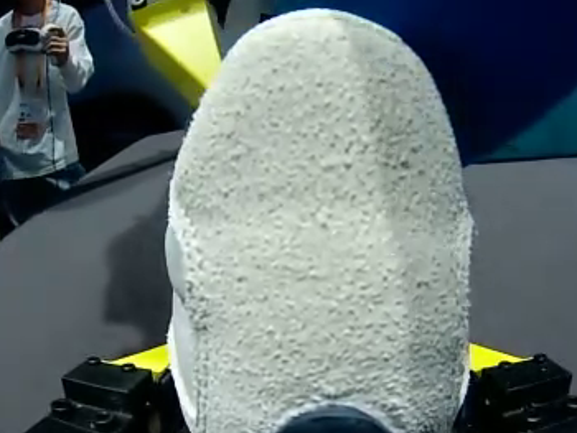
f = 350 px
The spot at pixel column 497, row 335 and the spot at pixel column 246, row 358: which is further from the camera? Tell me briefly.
The spot at pixel column 497, row 335 is farther.

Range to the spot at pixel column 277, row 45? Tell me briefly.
It's roughly 6.1 cm from the lens.

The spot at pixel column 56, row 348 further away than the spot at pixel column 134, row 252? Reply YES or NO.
NO

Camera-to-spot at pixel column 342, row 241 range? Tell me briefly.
Looks like 5.9 cm.

